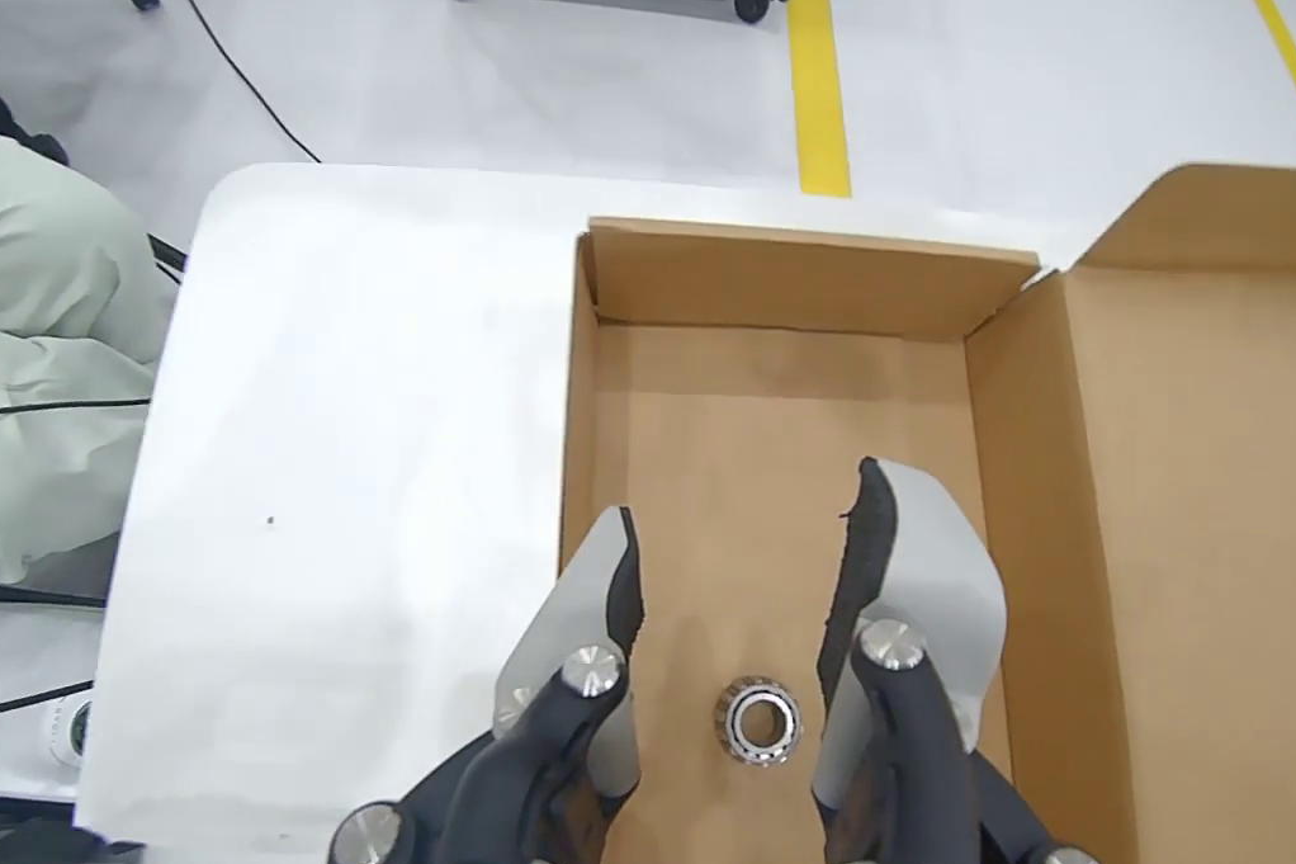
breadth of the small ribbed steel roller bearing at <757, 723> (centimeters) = 3.5
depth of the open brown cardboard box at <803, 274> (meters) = 0.273
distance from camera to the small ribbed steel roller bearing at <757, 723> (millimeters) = 266
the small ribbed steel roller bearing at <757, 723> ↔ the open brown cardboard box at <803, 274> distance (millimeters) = 201
